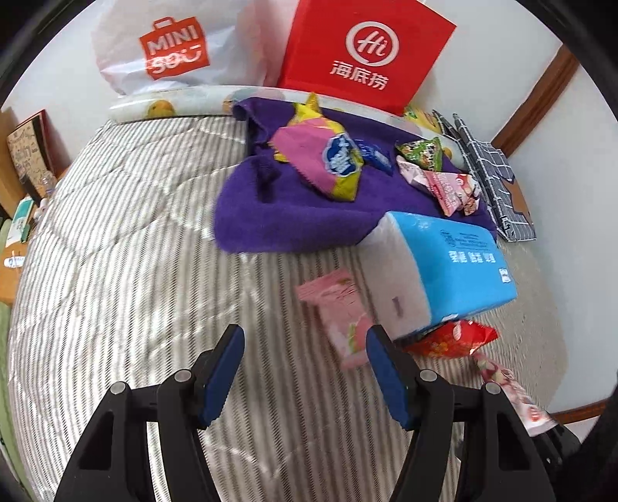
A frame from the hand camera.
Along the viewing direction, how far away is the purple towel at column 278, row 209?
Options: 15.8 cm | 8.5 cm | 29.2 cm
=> 15.8 cm
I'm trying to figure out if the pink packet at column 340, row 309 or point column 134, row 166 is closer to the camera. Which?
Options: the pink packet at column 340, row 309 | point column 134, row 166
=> the pink packet at column 340, row 309
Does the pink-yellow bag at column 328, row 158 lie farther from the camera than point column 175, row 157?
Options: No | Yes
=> No
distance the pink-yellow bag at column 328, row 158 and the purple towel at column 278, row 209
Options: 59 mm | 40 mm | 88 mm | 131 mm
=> 59 mm
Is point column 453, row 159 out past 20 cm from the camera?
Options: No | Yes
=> Yes
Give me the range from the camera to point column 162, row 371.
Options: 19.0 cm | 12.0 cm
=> 12.0 cm
